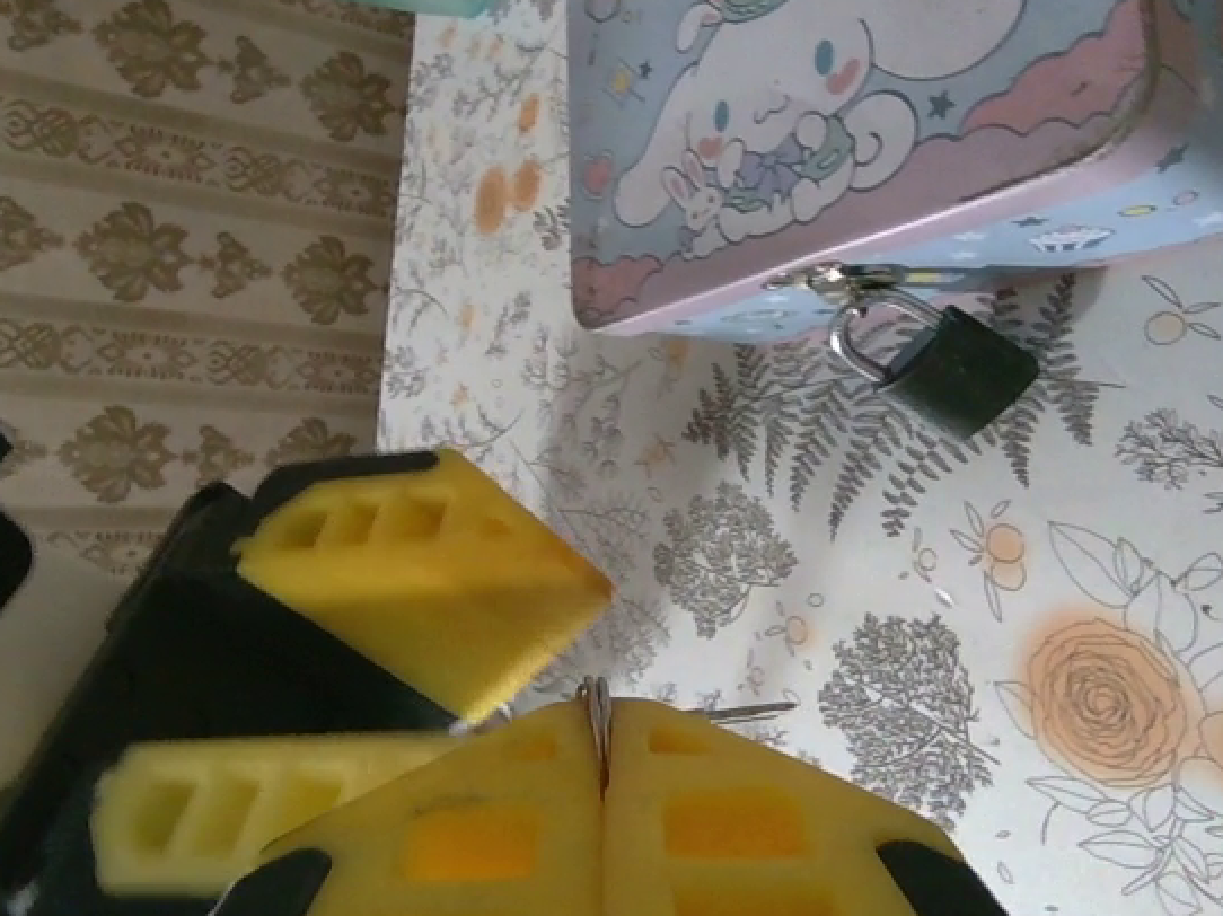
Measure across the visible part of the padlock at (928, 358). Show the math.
Real size ≈ 2.9 cm
Endpoints: (901, 405), (957, 310)
Size in pixels = √((957 - 901)² + (405 - 310)²) = 110 px
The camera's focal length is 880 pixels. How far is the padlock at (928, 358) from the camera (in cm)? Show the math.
Depth = focal length × real size / size in pixels = 880 × 2.9 / 110 = 23.2 cm
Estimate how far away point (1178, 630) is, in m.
0.20
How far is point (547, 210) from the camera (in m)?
0.45
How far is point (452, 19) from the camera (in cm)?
56.0
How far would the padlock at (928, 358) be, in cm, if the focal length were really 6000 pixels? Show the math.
Depth = focal length × real size / size in pixels = 6000 × 2.9 / 110 = 158.2 cm
